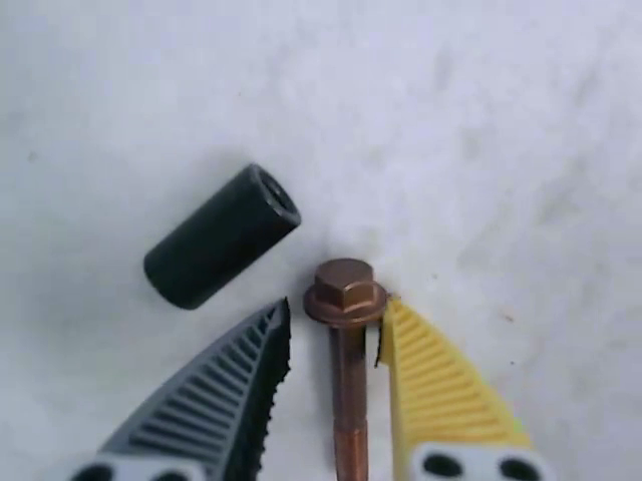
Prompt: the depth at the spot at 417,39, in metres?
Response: 0.124 metres

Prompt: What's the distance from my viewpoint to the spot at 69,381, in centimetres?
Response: 15.2 centimetres

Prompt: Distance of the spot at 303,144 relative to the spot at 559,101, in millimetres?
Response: 72 millimetres

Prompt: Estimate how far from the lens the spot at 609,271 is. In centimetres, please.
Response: 13.7 centimetres

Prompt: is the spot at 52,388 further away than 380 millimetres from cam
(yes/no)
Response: no

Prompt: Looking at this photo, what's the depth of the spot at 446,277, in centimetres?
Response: 13.9 centimetres

